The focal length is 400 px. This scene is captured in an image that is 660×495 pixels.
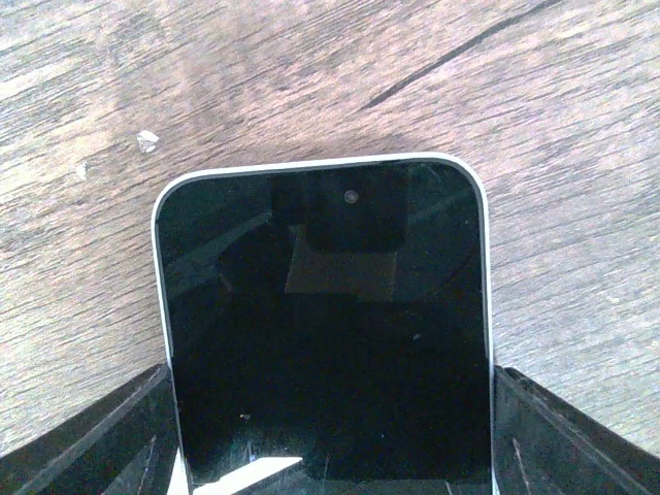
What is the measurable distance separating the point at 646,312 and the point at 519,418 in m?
0.05

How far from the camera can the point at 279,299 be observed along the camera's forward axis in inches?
3.66

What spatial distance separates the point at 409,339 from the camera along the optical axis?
0.304 ft

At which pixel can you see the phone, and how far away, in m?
[325, 330], 0.093 m

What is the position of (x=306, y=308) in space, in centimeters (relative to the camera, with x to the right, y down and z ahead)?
(-0.5, 1.4, 9.3)

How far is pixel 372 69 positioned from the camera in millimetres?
93

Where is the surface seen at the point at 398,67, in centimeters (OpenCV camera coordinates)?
(1.6, -4.2, 9.3)

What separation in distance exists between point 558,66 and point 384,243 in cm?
5.8

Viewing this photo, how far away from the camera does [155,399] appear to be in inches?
3.04

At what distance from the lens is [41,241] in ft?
0.31

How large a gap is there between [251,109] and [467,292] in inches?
2.57

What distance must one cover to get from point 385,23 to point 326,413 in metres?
0.09

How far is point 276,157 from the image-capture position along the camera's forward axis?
9.4 centimetres

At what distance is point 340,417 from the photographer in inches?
3.72

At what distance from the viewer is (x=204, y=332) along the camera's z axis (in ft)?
0.31
